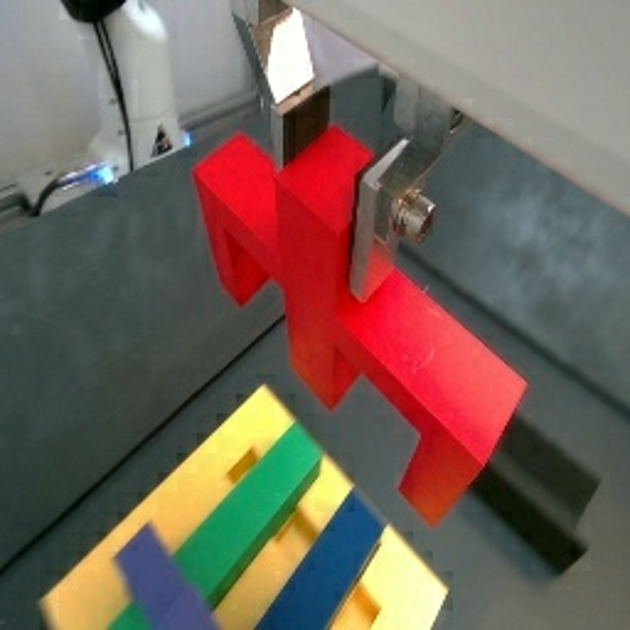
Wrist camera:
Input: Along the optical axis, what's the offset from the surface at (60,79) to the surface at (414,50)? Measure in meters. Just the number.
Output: -0.720
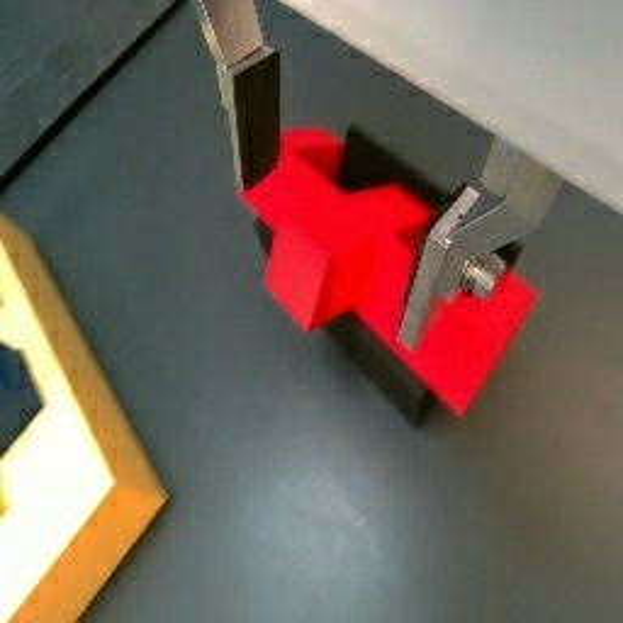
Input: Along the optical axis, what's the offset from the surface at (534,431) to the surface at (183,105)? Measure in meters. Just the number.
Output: 0.150
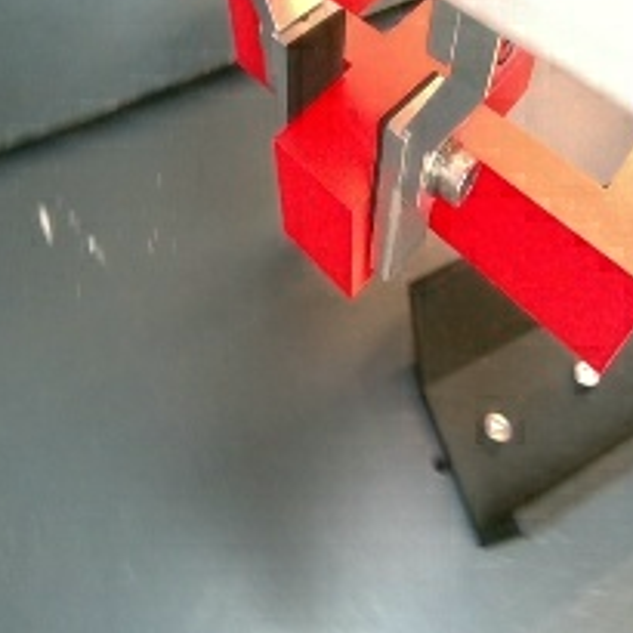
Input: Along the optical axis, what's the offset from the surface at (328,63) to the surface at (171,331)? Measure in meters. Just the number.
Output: 0.092
